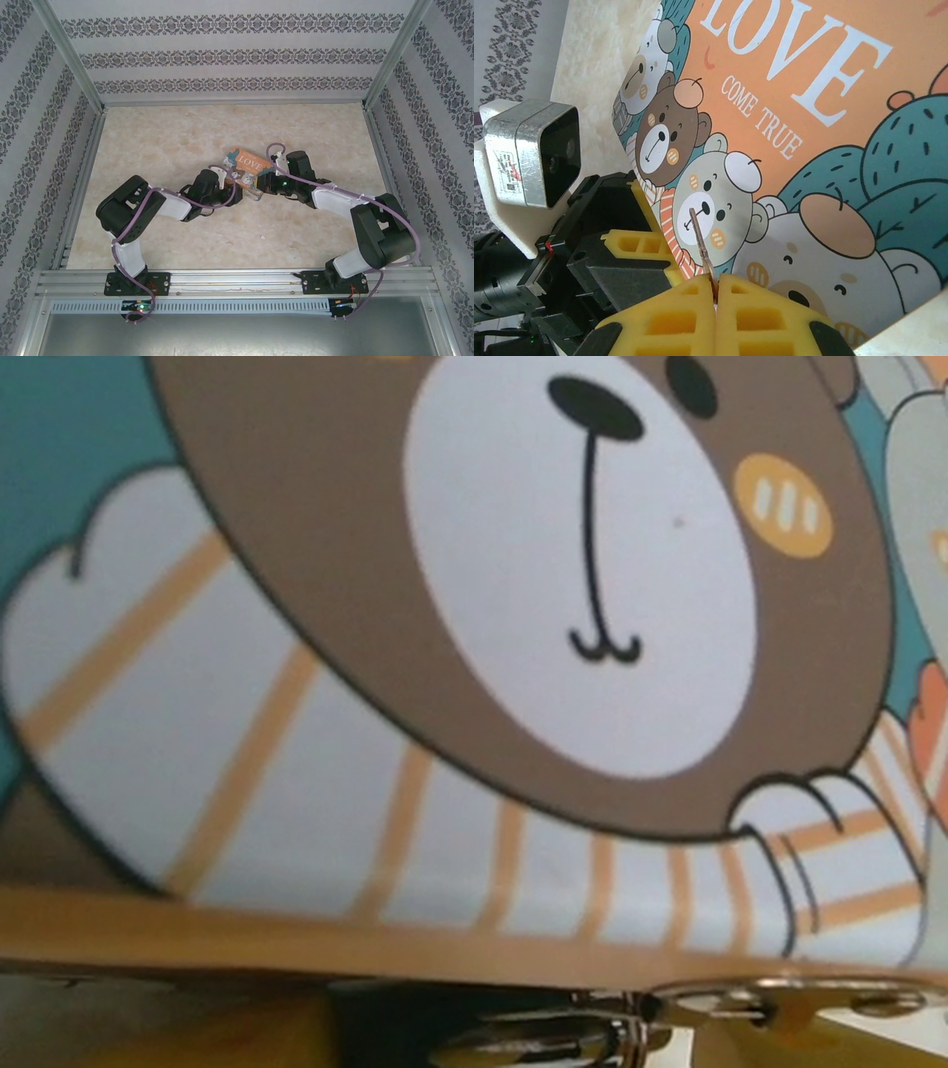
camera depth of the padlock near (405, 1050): 10.1 cm.
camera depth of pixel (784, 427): 6.1 cm.
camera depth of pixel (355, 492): 4.2 cm.
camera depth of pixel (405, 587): 4.2 cm.
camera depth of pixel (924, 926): 5.1 cm.
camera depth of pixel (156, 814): 3.3 cm.
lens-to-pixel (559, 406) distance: 5.1 cm.
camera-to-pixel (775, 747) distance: 5.0 cm.
